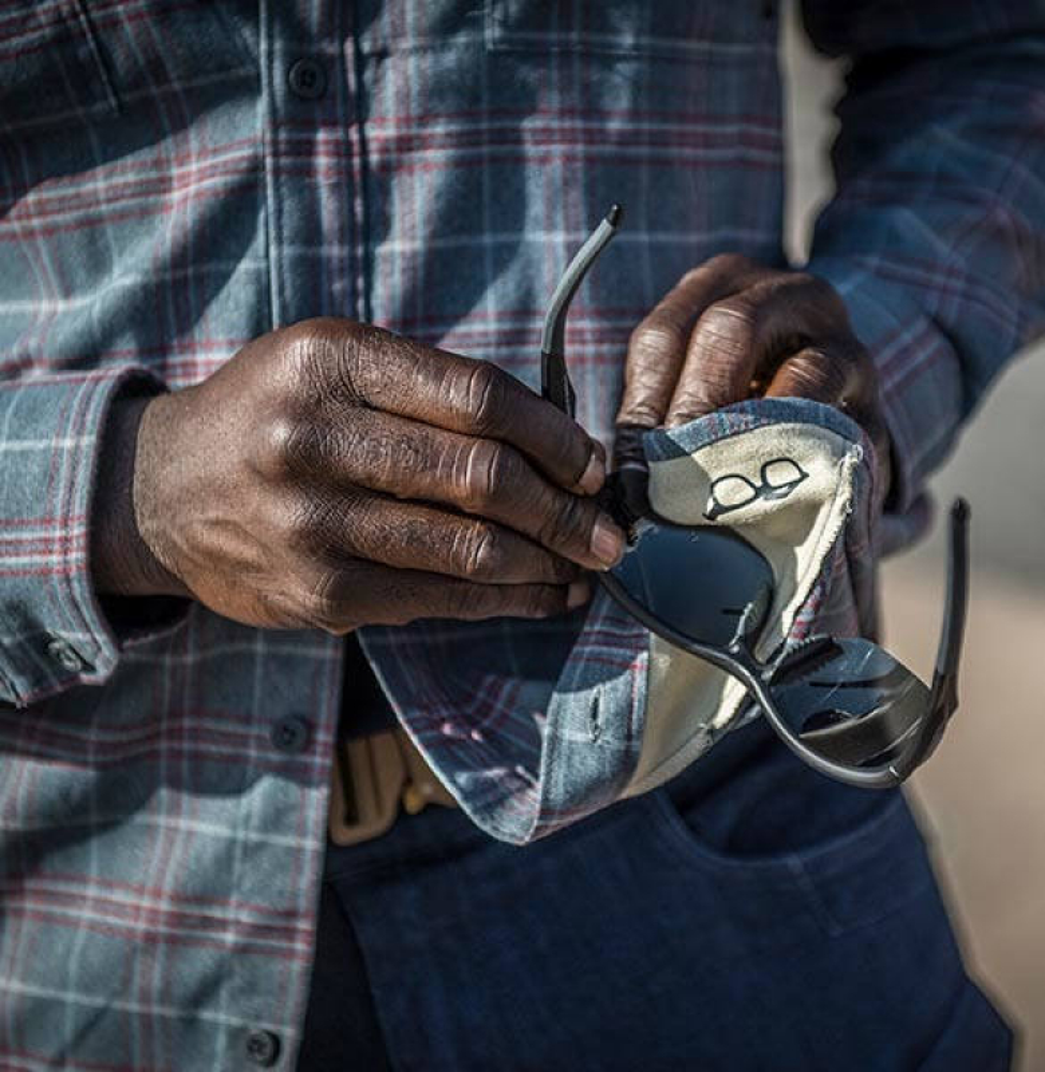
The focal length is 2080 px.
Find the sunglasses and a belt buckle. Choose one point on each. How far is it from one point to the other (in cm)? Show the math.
Sunglasses: pixel (738, 591), depth ≈ 58.9 cm
Belt buckle: pixel (378, 785), depth ≈ 65.2 cm
Gap in the image plane ≈ 12.4 cm
Depth gap = 65.2 − 58.9 = 6.3 cm
Distance = √(gap in the image plane² + depth gap²) = √(12.4² + 6.3²) = 13.9 cm
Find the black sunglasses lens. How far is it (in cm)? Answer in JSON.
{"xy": [698, 580], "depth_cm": 58.9}
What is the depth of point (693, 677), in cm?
60.0
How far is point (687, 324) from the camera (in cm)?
60.0
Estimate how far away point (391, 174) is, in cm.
61.5
